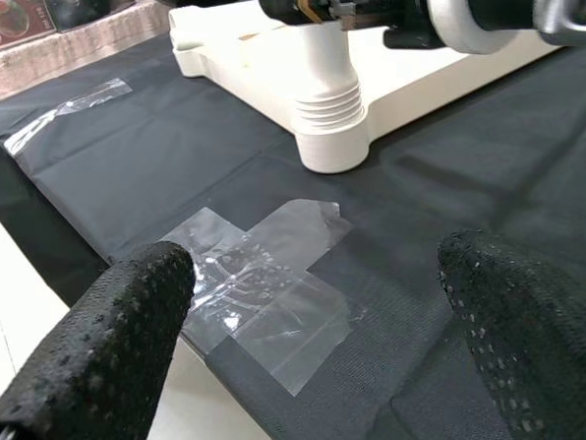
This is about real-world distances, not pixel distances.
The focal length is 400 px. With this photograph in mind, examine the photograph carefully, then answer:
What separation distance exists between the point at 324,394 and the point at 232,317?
6.6cm

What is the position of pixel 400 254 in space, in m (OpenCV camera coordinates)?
(0.061, 0.020, 0.225)

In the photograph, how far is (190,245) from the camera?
0.26 metres

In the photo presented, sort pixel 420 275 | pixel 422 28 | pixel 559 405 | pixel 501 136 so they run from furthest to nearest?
1. pixel 501 136
2. pixel 420 275
3. pixel 422 28
4. pixel 559 405

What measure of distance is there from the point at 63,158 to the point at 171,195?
0.532ft

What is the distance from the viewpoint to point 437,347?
0.18 m

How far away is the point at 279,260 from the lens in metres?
0.24

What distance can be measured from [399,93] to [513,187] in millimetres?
107

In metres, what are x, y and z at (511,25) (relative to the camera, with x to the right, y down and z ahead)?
(0.078, -0.070, 0.140)

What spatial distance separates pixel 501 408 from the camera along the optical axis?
0.08 m

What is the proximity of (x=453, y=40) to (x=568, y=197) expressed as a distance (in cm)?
14.2

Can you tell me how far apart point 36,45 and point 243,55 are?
70.6cm

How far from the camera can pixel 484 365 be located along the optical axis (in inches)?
3.24

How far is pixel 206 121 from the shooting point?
397 millimetres

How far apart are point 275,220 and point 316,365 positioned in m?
0.11

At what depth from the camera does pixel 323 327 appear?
0.20 meters

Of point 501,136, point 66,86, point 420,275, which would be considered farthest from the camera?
point 66,86

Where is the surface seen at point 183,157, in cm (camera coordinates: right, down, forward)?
(-9.7, -5.6, 34.9)

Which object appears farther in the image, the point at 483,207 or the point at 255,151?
the point at 255,151

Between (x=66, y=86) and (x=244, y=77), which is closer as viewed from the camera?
(x=244, y=77)

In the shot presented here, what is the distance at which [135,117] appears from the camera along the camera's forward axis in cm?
43.1

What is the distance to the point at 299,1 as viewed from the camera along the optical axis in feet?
0.62

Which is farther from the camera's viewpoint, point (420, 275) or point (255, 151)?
point (255, 151)
